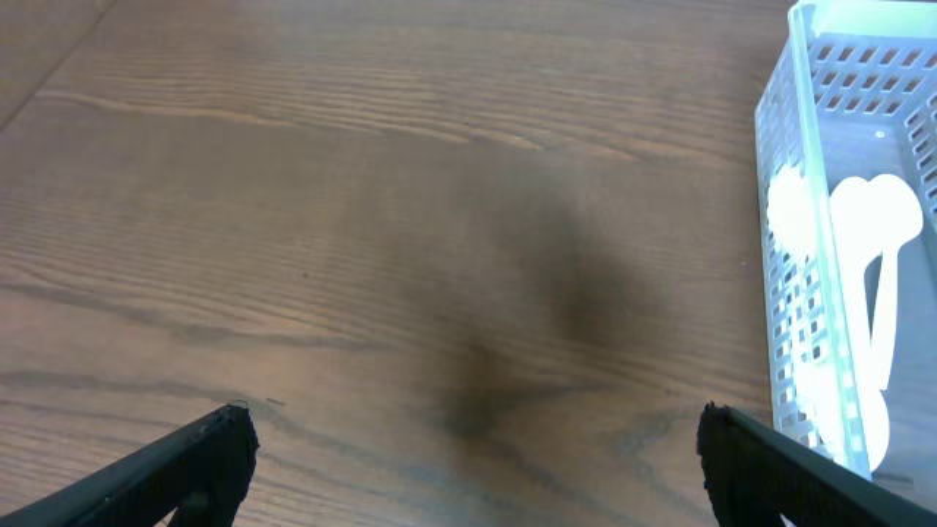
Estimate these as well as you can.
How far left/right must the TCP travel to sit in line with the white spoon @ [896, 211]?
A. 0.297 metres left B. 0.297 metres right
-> B. 0.297 metres right
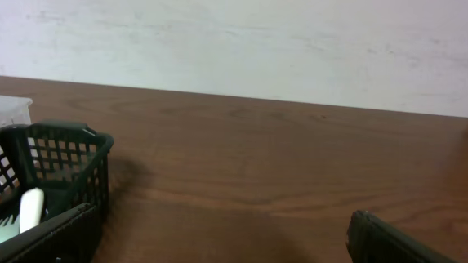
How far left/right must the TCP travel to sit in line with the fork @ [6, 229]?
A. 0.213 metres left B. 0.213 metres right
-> A. 0.213 metres left
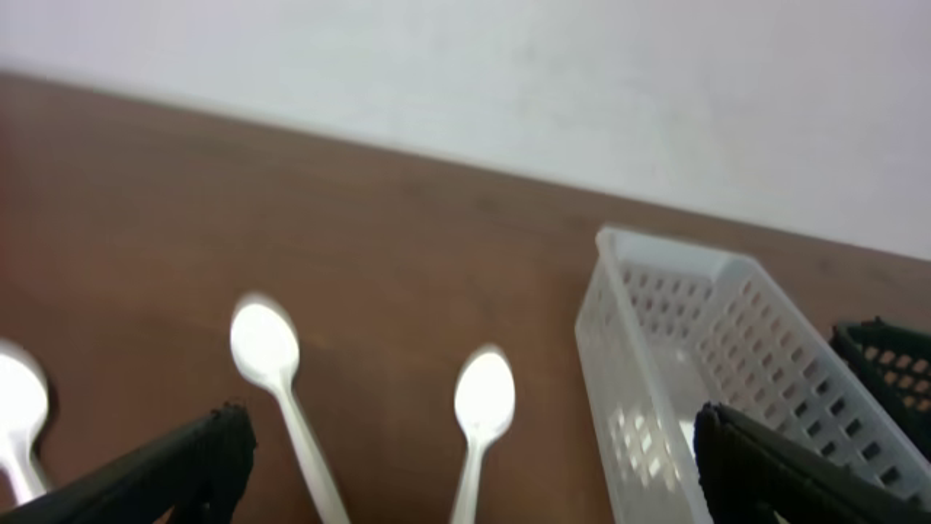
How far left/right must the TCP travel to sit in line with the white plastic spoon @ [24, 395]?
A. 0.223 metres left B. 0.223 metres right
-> A. 0.223 metres left
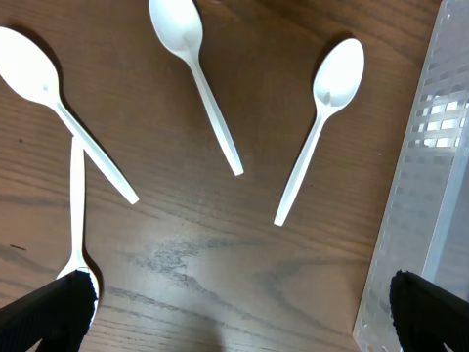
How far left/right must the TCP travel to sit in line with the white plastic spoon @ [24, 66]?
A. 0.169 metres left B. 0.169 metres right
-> A. 0.169 metres left
